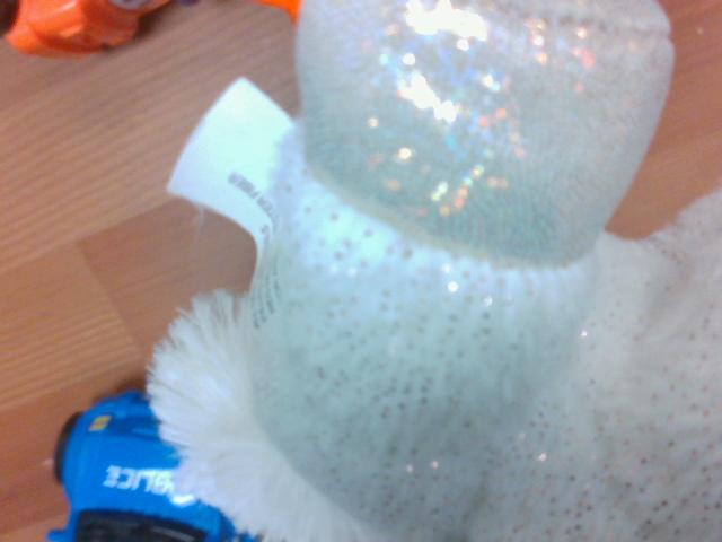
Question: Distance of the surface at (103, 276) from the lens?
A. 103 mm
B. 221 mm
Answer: B. 221 mm

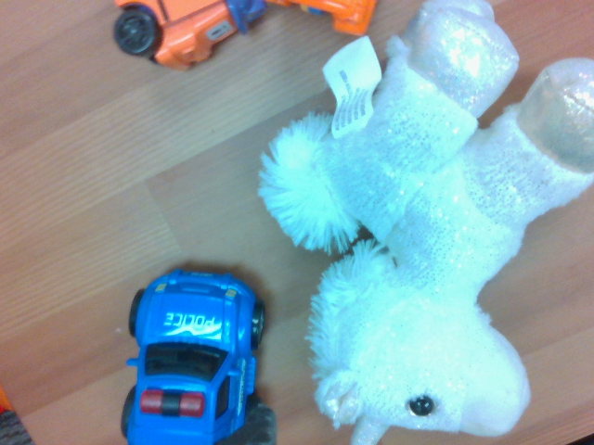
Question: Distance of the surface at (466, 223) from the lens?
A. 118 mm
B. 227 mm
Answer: B. 227 mm

